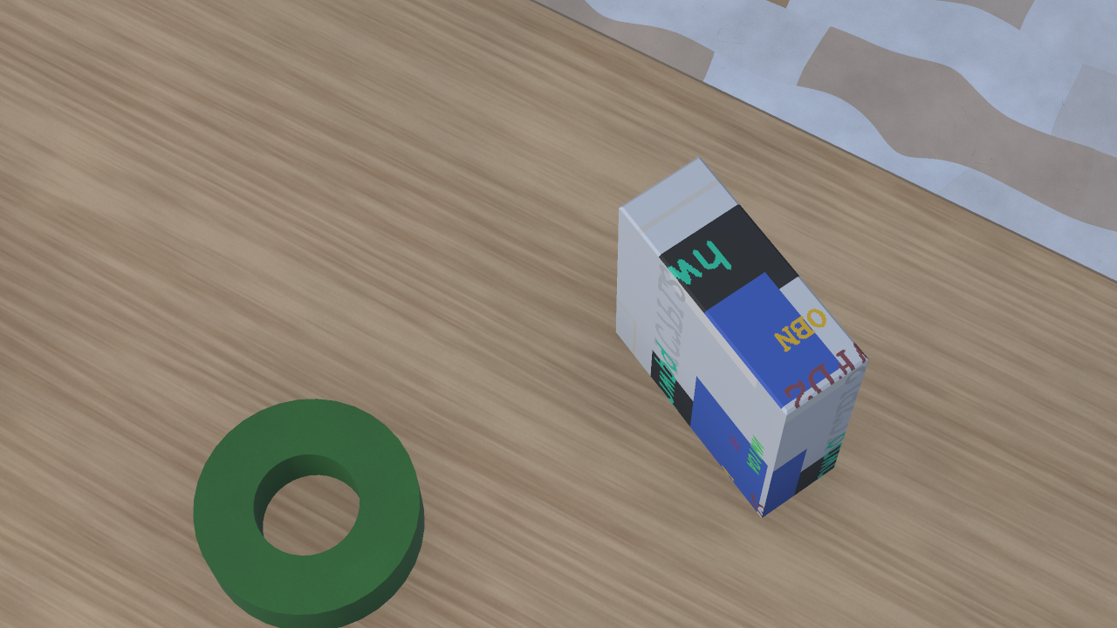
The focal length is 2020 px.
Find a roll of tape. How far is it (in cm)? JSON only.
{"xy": [284, 459], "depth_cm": 61.2}
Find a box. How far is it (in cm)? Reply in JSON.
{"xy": [734, 336], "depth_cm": 55.0}
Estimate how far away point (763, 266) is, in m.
0.558
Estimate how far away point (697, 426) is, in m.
0.626
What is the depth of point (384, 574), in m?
0.597
